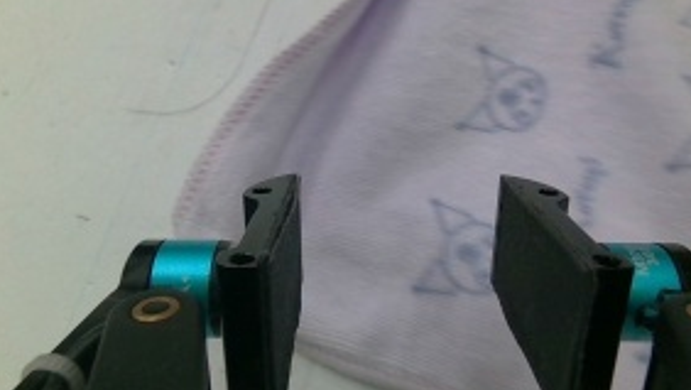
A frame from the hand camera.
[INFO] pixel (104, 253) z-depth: 176 mm
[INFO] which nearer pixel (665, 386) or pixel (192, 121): pixel (665, 386)
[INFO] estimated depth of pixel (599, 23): 168 mm
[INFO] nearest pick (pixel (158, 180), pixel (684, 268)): pixel (684, 268)
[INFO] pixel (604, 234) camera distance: 146 mm
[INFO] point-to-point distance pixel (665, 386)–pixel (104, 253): 162 mm
